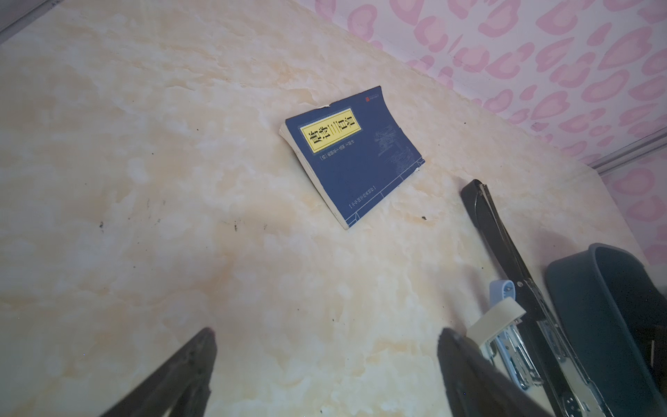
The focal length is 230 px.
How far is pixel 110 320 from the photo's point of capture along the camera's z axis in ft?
0.516

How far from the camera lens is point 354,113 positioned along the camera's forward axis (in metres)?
0.314

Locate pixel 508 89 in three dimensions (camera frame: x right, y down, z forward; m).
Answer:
(0.430, -0.260, 0.545)

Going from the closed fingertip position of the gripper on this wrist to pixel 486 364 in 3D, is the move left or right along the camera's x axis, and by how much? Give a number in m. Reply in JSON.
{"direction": "right", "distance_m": 0.050}

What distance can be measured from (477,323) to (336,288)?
14.5cm

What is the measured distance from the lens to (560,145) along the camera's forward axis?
2.141 feet

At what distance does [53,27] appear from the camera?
0.229 metres

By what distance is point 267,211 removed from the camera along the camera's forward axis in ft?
0.764

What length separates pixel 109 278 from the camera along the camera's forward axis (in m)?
0.166

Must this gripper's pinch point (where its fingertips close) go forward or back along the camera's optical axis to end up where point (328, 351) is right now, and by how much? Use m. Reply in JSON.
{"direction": "forward", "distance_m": 0.106}

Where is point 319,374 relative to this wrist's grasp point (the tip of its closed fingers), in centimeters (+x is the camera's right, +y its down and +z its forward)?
(-0.3, 7.6, 9.6)

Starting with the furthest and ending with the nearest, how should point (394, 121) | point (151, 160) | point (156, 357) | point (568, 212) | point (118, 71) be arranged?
point (568, 212), point (394, 121), point (118, 71), point (151, 160), point (156, 357)

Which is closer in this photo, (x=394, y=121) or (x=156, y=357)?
(x=156, y=357)

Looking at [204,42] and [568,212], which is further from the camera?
[568,212]

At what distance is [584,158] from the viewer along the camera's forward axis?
26.76 inches

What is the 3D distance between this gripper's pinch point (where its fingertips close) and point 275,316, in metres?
0.115

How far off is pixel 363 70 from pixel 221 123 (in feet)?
0.919

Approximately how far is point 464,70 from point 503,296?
1.566ft

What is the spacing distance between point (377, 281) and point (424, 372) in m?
0.089

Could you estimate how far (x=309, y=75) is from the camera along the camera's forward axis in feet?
1.144

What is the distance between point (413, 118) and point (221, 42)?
0.314 meters

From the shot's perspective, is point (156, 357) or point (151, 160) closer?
point (156, 357)

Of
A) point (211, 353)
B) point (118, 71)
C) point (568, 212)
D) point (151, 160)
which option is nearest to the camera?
point (211, 353)

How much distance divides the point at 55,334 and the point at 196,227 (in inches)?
3.91

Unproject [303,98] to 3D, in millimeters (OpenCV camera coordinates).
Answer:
(-29, -142, 323)

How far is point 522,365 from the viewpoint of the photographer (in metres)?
0.257

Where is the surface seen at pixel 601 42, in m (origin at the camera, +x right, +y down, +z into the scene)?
(0.542, -0.303, 0.456)
